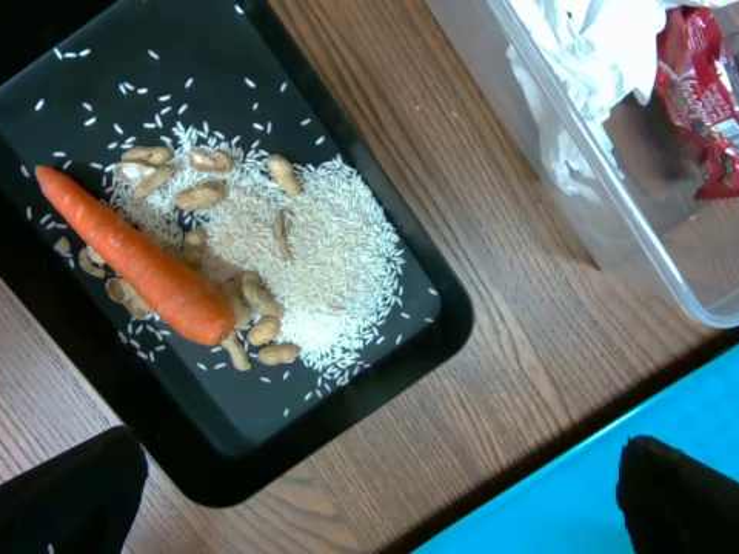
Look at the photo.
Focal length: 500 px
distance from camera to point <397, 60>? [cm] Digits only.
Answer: 28.6
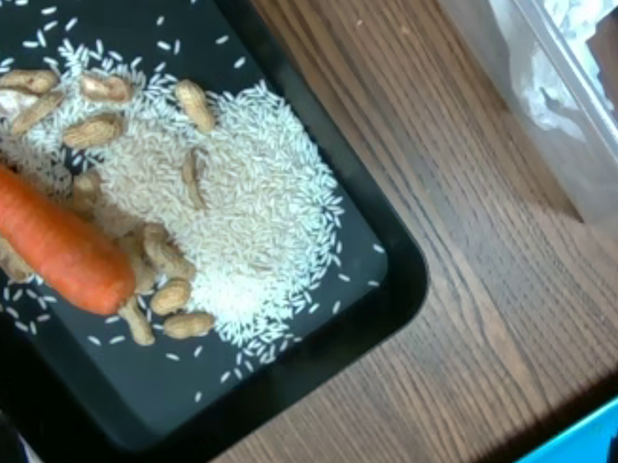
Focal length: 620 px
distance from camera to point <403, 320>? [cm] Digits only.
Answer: 28.4
